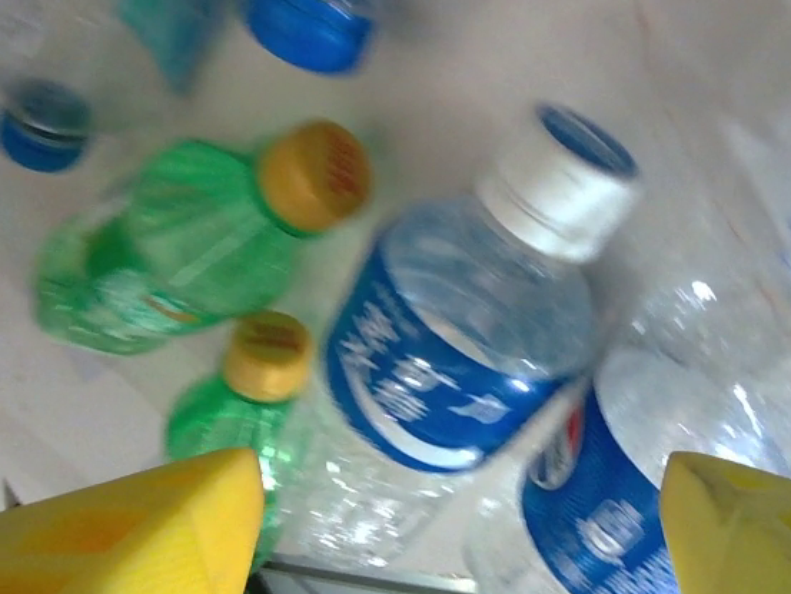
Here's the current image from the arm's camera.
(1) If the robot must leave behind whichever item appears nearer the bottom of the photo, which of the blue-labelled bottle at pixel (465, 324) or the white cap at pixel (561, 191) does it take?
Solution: the white cap
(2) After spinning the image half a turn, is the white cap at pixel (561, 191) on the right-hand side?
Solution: no
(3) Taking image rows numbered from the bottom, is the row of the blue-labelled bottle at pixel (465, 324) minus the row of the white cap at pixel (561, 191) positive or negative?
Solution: negative
